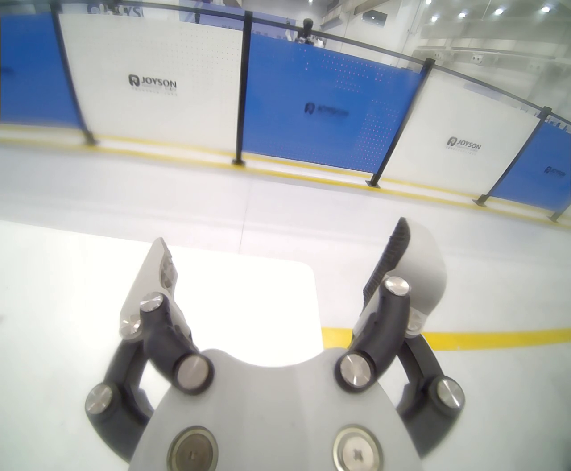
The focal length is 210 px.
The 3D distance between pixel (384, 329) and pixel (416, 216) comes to 2.4 metres.
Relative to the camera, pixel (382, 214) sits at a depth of 2.0 metres.
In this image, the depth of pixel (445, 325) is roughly 1.2 metres.
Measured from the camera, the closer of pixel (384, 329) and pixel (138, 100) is pixel (384, 329).
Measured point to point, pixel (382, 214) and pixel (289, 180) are 0.9 metres apart.
